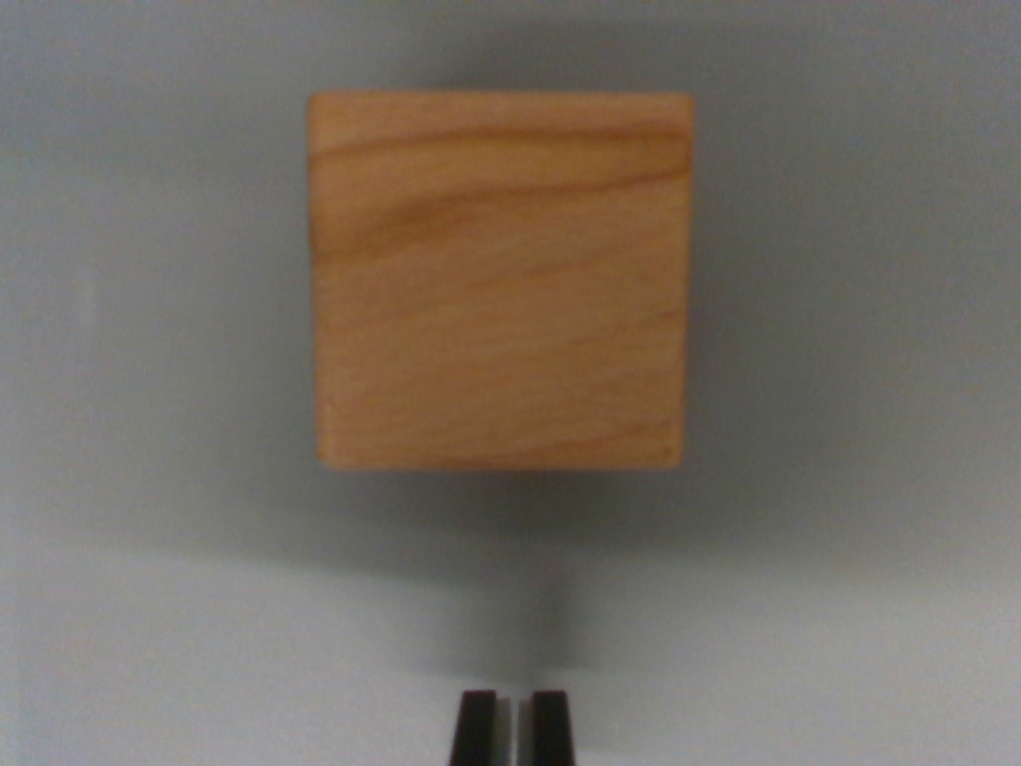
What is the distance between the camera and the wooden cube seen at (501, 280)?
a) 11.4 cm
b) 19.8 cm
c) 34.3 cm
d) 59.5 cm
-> a
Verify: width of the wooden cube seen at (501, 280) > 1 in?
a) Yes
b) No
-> a
